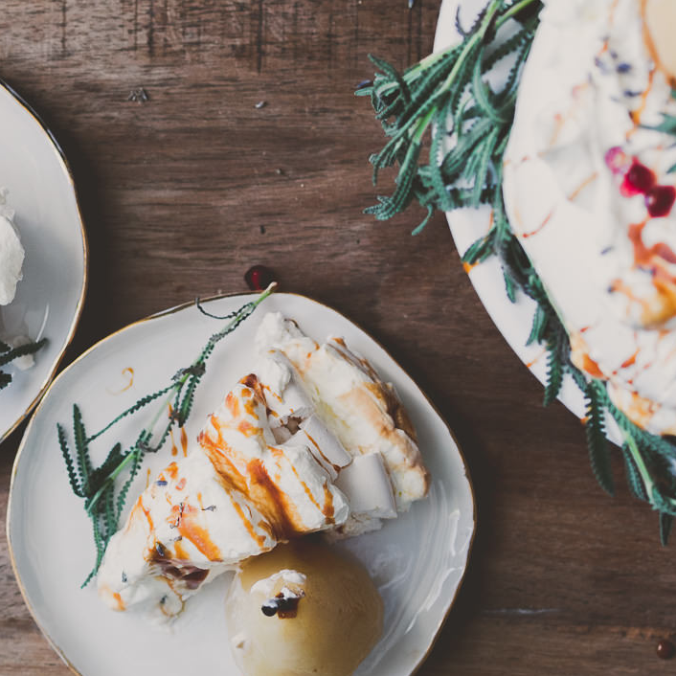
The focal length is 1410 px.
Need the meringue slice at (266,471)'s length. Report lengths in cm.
12.1

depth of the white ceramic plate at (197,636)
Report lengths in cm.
52.4

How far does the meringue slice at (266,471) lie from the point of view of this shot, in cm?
47.6

